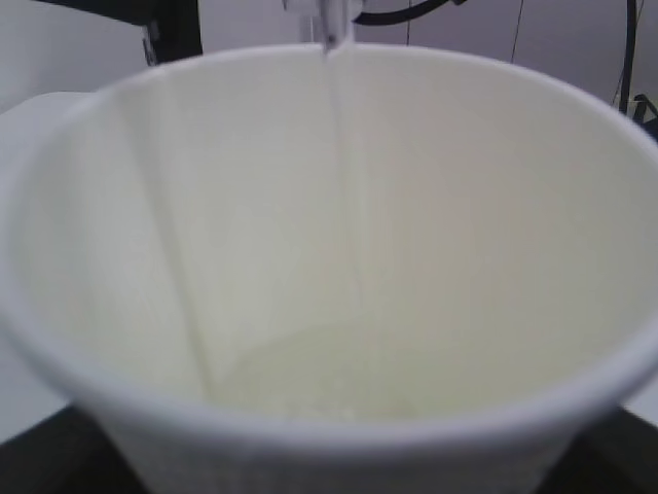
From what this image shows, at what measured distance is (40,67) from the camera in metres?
0.606

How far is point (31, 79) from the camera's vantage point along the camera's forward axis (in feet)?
1.986

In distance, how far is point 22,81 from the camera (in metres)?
0.599

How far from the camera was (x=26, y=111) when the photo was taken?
56.5 cm

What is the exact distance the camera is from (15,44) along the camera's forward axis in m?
0.577
